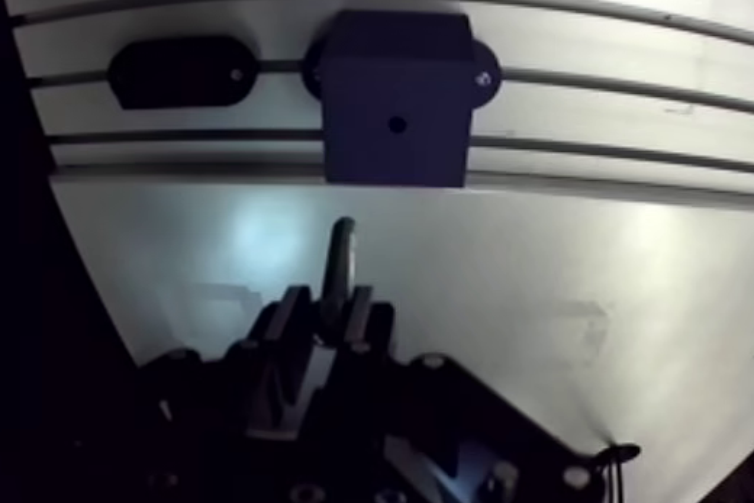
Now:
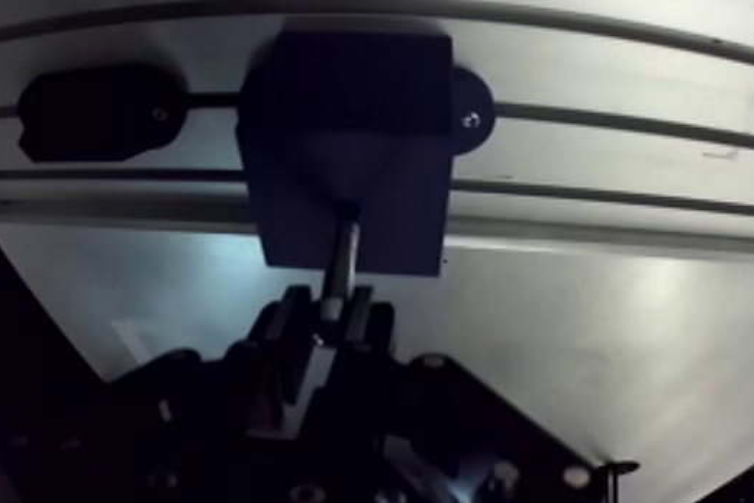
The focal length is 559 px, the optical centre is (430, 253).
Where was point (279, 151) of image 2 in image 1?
[350, 76]
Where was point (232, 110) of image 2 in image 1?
[297, 75]
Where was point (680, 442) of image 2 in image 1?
[678, 419]
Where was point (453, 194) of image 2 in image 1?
[468, 150]
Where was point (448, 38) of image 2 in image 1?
[466, 16]
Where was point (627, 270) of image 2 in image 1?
[614, 215]
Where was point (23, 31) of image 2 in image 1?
[121, 5]
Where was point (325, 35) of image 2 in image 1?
[374, 12]
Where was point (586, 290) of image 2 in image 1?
[580, 239]
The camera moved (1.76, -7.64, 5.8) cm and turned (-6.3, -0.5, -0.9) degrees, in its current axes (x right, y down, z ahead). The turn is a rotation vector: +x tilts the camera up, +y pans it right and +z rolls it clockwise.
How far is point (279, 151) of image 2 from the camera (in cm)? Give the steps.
Match in image 1: (350, 76)
Lens distortion: too large to triangulate
Depth ≈ 18.2 cm
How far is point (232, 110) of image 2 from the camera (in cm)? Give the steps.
Match in image 1: (297, 75)
Lens distortion: too large to triangulate
Depth ≈ 25.2 cm
